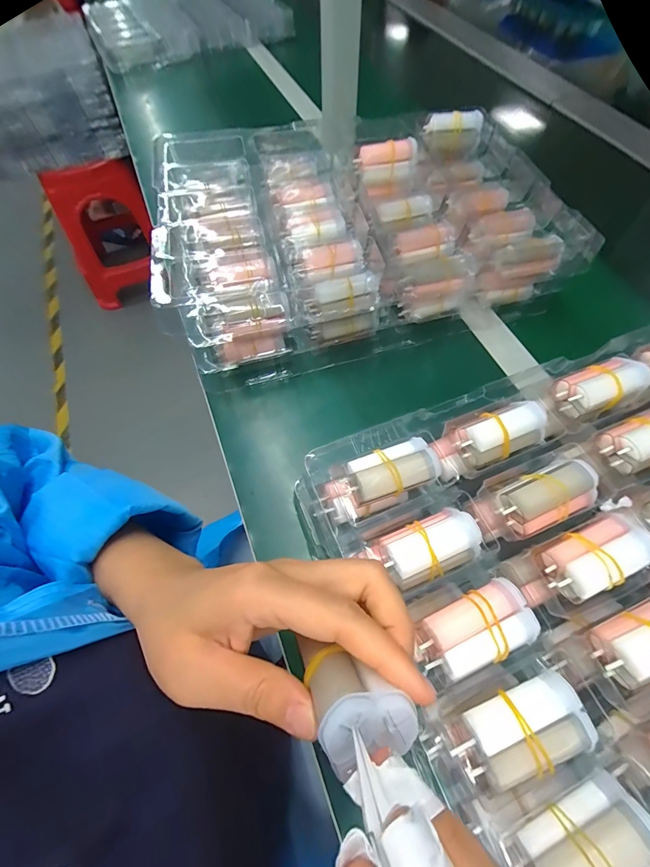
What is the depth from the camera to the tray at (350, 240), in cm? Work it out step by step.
Edge pixels: (152, 276), (601, 237)
True size parallel to the image plane ≈ 49.7 cm
Size in pixels = √((601 − 152)² + (276 − 237)²) = 451 px
Focal length ≈ 370 px
Depth = focal length × true size / size in pixels = 370 × 49.7 / 451 = 40.8 cm
